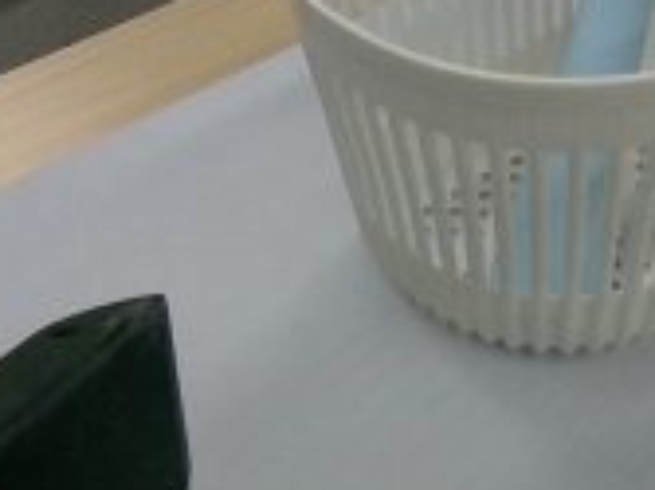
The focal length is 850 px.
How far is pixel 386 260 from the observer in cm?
24.8

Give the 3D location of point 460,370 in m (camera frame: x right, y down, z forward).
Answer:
(0.038, 0.036, 0.242)

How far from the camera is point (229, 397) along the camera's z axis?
0.826ft

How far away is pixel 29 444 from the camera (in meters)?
0.072

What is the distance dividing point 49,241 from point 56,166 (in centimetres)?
3.6

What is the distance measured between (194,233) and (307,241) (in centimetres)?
3.8

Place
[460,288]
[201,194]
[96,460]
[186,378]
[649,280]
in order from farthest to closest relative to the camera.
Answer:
[201,194] > [186,378] > [460,288] > [649,280] > [96,460]

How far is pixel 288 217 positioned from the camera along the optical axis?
0.966 feet

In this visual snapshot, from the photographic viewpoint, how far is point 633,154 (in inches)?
6.74

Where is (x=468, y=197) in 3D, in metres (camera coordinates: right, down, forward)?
(0.033, -0.011, 0.195)

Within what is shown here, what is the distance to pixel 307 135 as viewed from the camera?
0.318m

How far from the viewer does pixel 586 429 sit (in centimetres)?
22.1

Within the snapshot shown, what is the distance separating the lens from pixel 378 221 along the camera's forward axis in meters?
0.233

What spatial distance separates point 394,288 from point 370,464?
5.9 cm

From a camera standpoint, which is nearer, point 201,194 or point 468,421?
point 468,421

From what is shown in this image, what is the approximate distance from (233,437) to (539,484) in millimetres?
85

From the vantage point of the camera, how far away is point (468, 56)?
263 millimetres

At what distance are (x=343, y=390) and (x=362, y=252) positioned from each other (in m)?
0.051

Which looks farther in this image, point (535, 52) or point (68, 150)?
point (68, 150)

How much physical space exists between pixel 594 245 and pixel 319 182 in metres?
0.128

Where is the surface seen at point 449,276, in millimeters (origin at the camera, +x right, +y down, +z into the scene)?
(32, 8, 225)

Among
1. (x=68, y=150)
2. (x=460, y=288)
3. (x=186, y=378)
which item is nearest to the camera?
(x=460, y=288)

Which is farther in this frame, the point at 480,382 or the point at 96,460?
the point at 480,382
